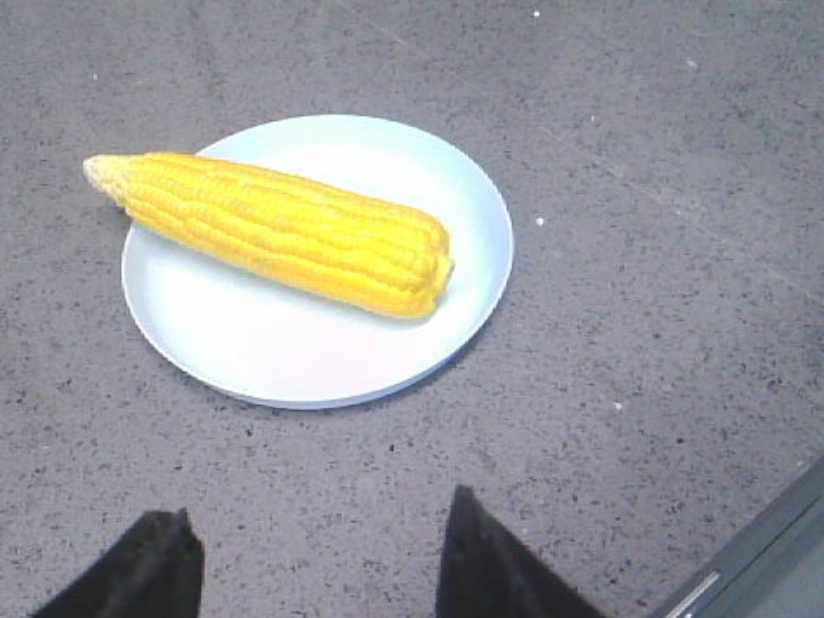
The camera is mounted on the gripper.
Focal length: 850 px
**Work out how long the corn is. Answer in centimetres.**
17.9 centimetres

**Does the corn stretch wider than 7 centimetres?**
no

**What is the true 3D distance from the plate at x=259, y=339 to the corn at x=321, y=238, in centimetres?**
5.6 centimetres

